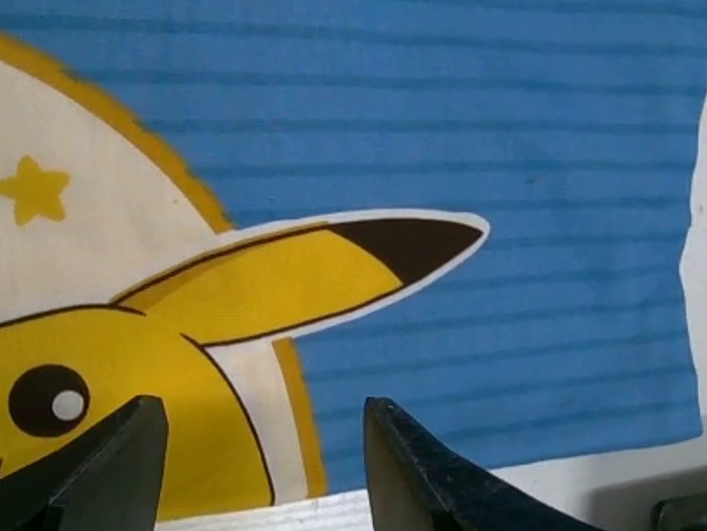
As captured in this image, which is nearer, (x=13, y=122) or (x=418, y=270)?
(x=13, y=122)

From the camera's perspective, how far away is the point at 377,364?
8.07 inches

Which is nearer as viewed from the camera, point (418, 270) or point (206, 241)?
point (206, 241)

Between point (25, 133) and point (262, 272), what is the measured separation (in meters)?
0.069

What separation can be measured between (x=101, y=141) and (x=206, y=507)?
0.103 metres

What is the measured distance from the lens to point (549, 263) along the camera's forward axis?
225 mm

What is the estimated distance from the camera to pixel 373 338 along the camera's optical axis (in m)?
0.204

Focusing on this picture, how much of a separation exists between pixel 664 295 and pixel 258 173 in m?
0.148

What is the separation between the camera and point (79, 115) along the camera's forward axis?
164mm

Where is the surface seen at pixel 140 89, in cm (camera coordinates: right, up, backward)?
(-5.3, 4.3, -16.9)

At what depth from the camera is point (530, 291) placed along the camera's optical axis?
0.224 metres

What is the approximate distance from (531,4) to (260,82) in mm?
88

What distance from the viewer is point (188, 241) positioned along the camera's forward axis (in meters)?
0.179

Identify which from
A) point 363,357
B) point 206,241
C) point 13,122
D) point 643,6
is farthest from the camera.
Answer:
point 643,6

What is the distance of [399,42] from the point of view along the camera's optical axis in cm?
19.8

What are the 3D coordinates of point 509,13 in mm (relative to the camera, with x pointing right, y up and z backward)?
(45, 73, -211)

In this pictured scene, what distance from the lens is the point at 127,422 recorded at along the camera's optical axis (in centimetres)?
11.7

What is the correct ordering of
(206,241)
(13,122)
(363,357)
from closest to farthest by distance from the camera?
(13,122) < (206,241) < (363,357)

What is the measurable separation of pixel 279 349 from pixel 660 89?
0.486 feet

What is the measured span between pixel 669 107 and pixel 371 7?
0.352 ft

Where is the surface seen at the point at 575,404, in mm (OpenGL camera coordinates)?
(73, -47, -230)

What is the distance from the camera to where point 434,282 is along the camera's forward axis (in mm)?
210

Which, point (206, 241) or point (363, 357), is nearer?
point (206, 241)
